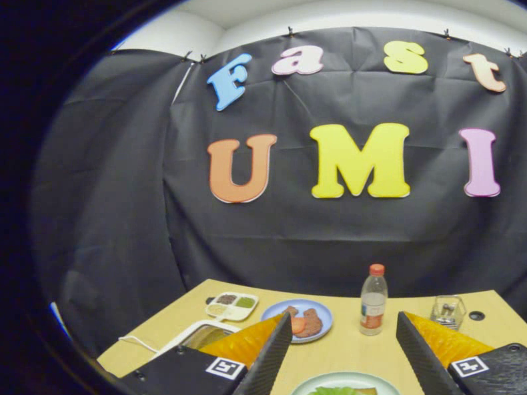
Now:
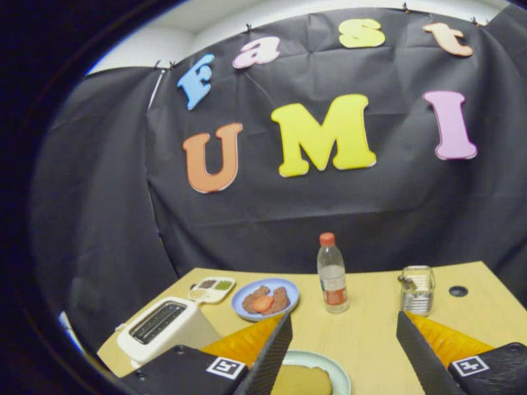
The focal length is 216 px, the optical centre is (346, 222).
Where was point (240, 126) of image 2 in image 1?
[274, 138]
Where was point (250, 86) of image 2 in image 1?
[289, 97]
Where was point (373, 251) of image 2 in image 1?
[395, 276]
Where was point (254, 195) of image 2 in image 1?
[282, 213]
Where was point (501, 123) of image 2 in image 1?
[522, 163]
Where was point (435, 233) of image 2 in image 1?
[453, 262]
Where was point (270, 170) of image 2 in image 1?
[302, 189]
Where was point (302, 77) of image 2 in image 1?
[345, 96]
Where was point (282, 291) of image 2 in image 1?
[312, 312]
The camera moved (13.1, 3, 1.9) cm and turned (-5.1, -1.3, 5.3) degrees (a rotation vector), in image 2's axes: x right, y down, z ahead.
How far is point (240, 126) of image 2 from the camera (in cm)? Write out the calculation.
Same point in image 1: (274, 138)
Lens distortion: too large to triangulate
Depth ≈ 72.6 cm
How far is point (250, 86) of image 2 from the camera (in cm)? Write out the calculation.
Same point in image 1: (289, 97)
Lens distortion: too large to triangulate
Depth ≈ 66.0 cm
